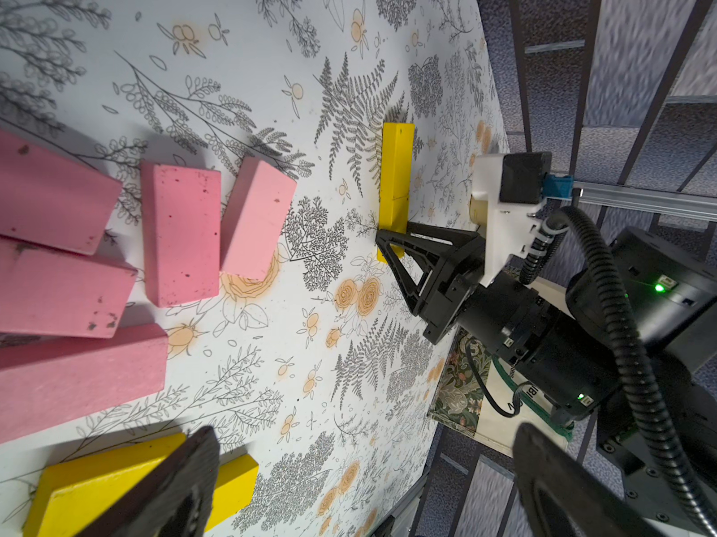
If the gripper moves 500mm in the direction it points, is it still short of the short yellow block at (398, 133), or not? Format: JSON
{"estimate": false}

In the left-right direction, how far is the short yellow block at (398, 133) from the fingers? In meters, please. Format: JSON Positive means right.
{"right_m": 0.031}

